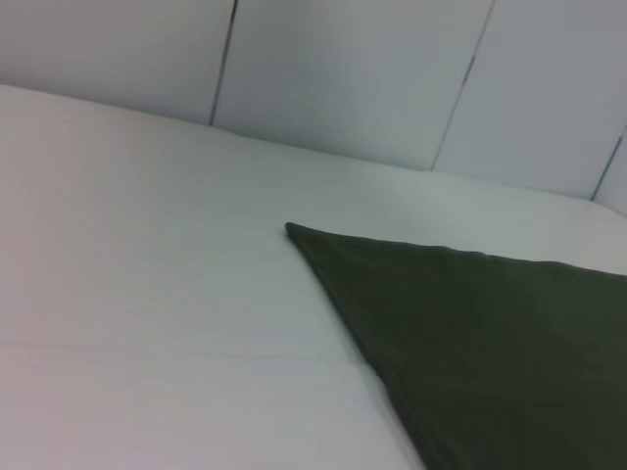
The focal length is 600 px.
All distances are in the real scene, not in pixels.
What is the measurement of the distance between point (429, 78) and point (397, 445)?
753 millimetres

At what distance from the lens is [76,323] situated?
0.369m

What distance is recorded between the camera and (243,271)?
0.496 meters

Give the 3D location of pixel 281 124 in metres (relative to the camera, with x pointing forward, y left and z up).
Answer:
(0.931, 0.039, 0.179)

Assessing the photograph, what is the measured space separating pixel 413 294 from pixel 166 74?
0.508 m

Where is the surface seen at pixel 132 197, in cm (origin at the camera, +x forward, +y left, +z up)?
(58.1, 16.9, 4.1)

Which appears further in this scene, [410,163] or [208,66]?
[410,163]

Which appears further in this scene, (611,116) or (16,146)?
(611,116)

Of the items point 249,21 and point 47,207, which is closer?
point 47,207

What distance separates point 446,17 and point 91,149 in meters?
0.583

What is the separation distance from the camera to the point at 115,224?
0.513 m

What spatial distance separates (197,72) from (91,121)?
6.80 inches

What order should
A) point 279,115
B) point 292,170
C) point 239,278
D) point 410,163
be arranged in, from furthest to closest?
point 410,163 > point 279,115 > point 292,170 > point 239,278

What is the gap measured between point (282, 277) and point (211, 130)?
448mm

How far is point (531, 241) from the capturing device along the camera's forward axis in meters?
0.815

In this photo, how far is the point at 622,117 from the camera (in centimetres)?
115.3

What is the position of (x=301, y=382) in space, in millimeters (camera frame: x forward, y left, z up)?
(374, 3, -90)

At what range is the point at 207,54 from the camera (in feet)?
2.793

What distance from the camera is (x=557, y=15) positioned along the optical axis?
100.5 cm

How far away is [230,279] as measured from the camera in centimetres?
47.7

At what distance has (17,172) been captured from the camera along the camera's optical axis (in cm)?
55.9

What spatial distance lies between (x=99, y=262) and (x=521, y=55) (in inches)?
32.88

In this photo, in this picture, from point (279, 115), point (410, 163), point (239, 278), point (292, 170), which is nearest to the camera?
point (239, 278)
